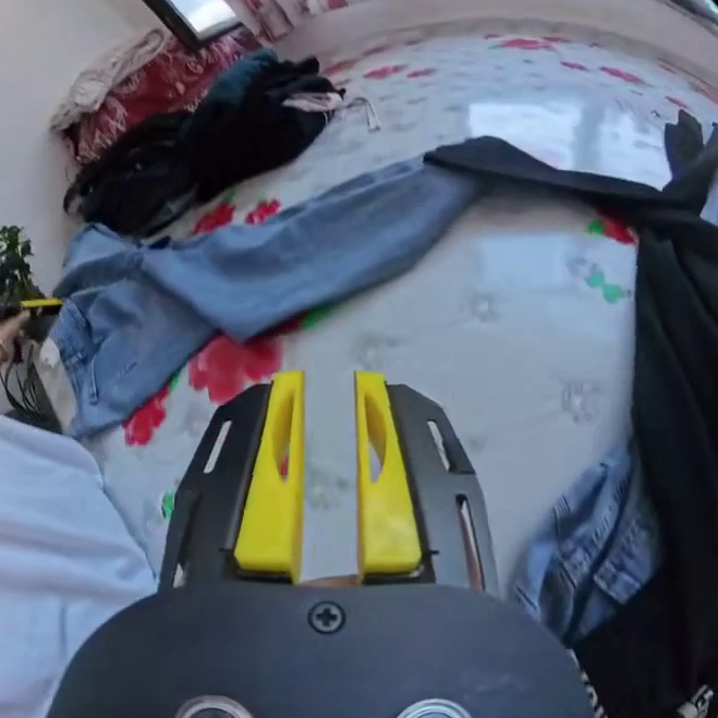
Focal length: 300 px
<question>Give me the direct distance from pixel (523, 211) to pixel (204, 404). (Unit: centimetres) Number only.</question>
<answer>52.9</answer>
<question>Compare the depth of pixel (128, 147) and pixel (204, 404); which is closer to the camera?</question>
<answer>pixel (204, 404)</answer>
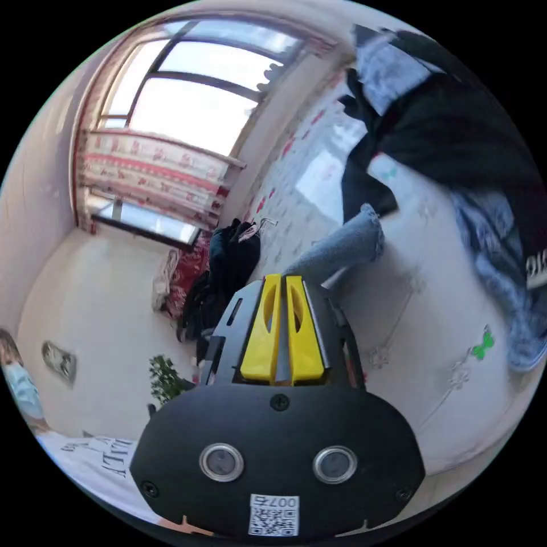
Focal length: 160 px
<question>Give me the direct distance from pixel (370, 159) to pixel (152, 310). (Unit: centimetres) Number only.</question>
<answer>237.7</answer>
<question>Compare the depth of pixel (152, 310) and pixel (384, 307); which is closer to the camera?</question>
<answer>pixel (384, 307)</answer>
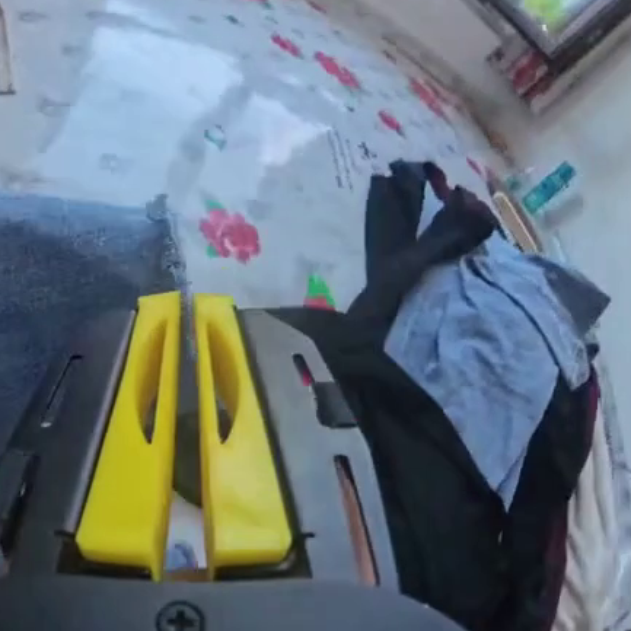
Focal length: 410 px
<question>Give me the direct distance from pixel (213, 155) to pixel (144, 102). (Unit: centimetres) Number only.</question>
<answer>12.5</answer>
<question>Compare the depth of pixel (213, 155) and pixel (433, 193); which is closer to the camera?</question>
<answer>pixel (213, 155)</answer>
